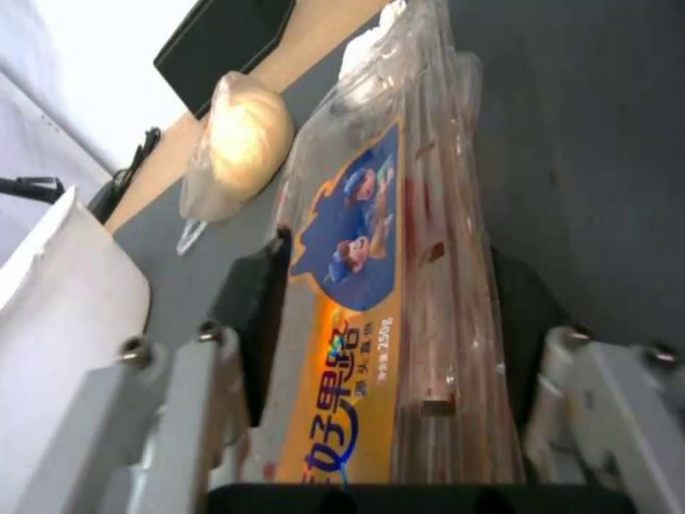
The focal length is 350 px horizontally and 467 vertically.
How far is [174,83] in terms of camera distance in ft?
1.821

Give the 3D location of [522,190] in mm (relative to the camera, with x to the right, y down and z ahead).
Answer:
(73, -20, 141)

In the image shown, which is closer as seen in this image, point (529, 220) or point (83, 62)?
point (529, 220)

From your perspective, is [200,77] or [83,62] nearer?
[200,77]

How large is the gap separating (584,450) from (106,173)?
3.382 feet

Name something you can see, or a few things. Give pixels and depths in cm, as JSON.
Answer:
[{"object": "white round bowl", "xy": [63, 285], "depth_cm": 24.8}]

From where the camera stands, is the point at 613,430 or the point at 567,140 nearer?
the point at 613,430

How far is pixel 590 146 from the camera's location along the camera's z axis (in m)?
0.132

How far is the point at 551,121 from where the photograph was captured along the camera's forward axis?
148 mm

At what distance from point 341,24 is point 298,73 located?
0.061m

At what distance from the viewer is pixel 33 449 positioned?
0.235m

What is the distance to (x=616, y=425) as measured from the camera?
64 mm

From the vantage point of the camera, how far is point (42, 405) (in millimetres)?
235

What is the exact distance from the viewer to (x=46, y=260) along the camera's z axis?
0.238m

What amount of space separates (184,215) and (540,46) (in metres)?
0.279

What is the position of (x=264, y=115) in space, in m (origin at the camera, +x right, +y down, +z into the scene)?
(-0.063, -0.085, 0.277)

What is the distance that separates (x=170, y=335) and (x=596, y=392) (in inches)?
11.05

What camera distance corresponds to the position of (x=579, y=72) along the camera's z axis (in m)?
0.150
